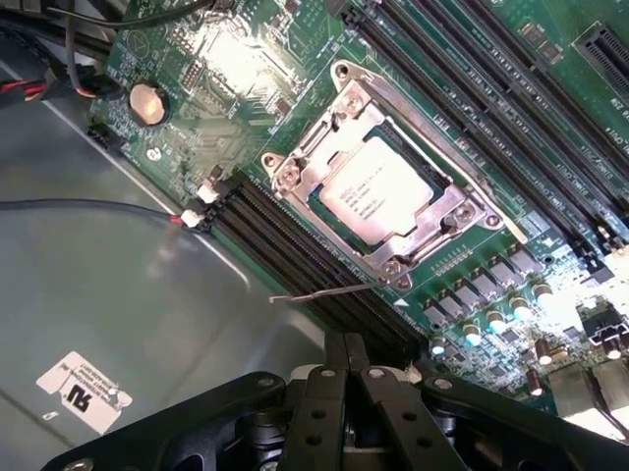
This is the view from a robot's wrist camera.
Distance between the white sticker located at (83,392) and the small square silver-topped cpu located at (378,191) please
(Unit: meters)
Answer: roughly 0.146 m
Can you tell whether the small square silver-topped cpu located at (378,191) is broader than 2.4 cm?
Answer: yes
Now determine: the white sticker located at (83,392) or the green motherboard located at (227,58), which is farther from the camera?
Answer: the green motherboard
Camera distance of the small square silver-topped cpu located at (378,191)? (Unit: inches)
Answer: roughly 7.1 in
